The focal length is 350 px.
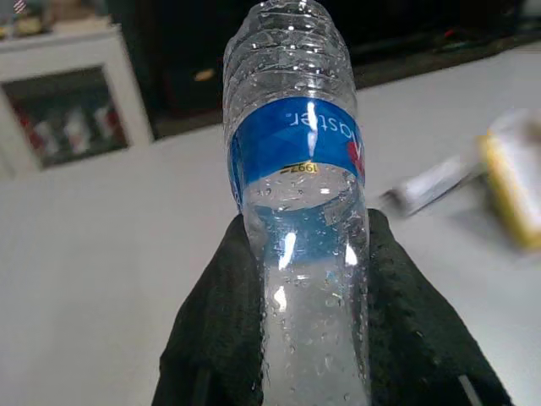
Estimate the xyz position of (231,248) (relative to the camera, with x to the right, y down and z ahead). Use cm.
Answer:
(-1.0, 1.1, 7.9)

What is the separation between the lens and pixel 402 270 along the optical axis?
0.069 metres

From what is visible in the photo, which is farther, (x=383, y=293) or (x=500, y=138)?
(x=500, y=138)

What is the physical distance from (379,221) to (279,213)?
2.7 centimetres

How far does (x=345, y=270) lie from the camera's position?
75 millimetres

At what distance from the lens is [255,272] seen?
0.075 m

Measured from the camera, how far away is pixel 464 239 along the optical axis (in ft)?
0.941

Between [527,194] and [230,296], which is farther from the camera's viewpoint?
[527,194]

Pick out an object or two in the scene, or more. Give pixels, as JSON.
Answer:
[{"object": "clear plastic water bottle", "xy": [296, 169]}]

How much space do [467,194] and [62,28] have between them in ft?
3.310

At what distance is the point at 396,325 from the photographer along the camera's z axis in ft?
0.203

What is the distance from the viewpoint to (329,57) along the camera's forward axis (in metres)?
0.110

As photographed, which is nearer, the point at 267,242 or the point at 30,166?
the point at 267,242

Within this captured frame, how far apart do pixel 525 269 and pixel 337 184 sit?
0.247m

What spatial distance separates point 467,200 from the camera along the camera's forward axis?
1.082 feet

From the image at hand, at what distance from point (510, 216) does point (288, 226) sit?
25.9cm

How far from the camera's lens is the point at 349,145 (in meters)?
0.093

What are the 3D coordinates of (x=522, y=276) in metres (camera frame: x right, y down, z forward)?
(0.180, 0.054, 0.249)
